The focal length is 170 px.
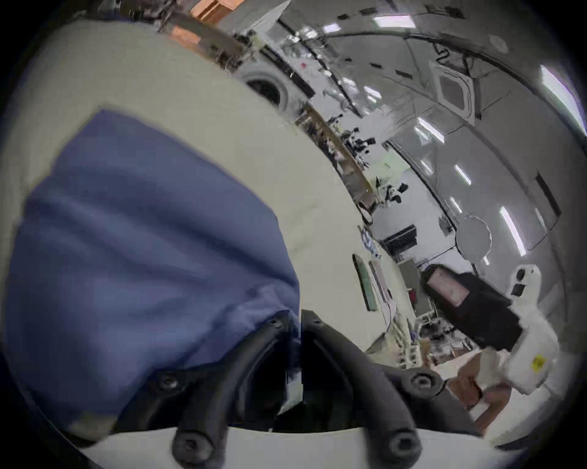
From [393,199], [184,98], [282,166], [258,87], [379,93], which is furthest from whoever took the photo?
[379,93]

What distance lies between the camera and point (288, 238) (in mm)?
250

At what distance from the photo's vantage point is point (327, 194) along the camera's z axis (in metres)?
0.556

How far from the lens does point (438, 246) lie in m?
6.429

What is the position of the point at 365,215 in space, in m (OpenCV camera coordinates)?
(1.719, -0.474, 3.962)

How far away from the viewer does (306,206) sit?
14.08 inches

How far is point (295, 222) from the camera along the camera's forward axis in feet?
0.952

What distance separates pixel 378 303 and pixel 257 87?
1496mm

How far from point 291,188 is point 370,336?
0.366m

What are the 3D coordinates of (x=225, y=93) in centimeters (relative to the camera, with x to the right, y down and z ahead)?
(-18.6, -38.8, 34.9)

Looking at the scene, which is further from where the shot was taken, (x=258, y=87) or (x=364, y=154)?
(x=364, y=154)

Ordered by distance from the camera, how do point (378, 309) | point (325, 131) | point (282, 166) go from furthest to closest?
point (325, 131)
point (378, 309)
point (282, 166)

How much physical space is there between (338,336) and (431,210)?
31.944 ft

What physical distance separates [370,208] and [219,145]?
4.329 m

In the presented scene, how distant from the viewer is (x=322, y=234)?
1.165 ft

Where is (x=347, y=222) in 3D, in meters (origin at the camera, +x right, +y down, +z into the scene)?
(0.189, -0.045, 0.596)

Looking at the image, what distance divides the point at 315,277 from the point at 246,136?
0.978 feet

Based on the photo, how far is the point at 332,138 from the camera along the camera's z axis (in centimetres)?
142.8

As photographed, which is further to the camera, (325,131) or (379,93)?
(379,93)

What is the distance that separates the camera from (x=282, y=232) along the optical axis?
243 mm

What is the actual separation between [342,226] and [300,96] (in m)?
1.193

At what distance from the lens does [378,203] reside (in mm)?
3822

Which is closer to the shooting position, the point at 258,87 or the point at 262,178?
the point at 262,178
